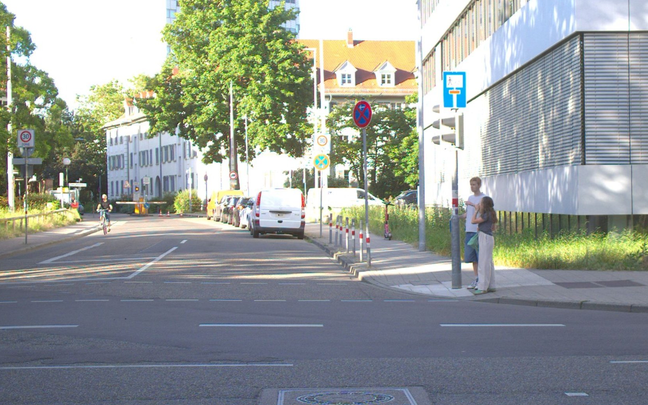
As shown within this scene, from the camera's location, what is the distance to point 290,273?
2837 cm

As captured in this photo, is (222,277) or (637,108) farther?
(637,108)

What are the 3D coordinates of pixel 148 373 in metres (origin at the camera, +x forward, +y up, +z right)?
(11.83, -1.49, -1.54)

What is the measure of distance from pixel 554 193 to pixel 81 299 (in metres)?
18.3

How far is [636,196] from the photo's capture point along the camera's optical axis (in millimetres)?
31245

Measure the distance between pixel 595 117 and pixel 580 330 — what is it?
1618 centimetres

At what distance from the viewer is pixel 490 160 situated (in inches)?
2019

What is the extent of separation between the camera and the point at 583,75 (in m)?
32.6

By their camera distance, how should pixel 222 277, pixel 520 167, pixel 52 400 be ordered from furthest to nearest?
pixel 520 167 → pixel 222 277 → pixel 52 400

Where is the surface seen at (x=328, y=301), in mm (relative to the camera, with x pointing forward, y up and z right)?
(20618, -1518, 72)

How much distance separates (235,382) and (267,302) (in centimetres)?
932

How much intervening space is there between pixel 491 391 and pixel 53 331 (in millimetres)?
6871

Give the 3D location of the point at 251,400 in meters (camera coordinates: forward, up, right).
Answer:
(10.14, -1.48, -0.55)

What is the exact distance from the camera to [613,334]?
15.4 m

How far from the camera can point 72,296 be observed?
21588mm

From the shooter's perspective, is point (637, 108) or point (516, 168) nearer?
point (637, 108)

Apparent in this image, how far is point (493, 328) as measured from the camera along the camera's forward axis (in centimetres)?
1615

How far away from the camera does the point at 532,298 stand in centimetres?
2051

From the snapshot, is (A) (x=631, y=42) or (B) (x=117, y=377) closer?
(B) (x=117, y=377)

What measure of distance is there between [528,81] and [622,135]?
10139 mm

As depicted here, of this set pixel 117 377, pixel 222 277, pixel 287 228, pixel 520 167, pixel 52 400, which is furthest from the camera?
pixel 287 228

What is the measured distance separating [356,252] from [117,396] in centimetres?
2505

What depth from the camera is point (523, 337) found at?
1486cm
